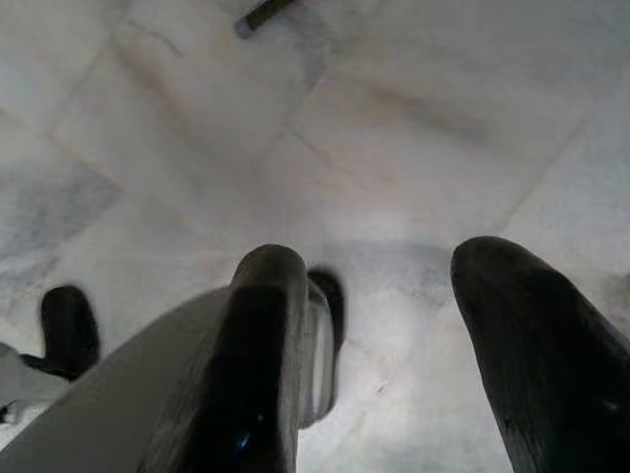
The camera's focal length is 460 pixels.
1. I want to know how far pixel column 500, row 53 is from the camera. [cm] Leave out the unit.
59.7
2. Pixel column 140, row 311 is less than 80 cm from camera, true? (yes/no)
Yes
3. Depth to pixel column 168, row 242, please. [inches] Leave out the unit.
24.3
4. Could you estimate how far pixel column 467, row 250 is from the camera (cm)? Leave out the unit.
9.7
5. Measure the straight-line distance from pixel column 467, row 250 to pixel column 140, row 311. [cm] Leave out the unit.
59.3
